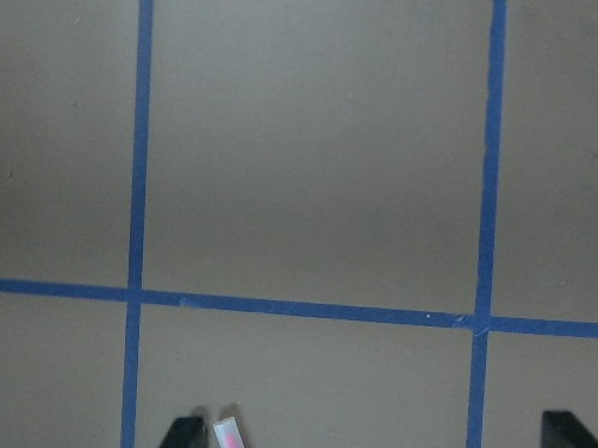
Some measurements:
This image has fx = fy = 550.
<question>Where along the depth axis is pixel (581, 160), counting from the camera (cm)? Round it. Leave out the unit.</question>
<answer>35</answer>
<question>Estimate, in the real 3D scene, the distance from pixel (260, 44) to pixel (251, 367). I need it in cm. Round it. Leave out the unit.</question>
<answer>22</answer>
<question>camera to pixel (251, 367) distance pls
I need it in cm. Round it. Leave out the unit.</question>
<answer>39</answer>
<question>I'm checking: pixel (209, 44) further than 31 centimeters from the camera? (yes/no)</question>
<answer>Yes.</answer>
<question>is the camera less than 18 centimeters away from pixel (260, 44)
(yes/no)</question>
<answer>No.</answer>
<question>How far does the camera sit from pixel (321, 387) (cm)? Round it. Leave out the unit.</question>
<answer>38</answer>
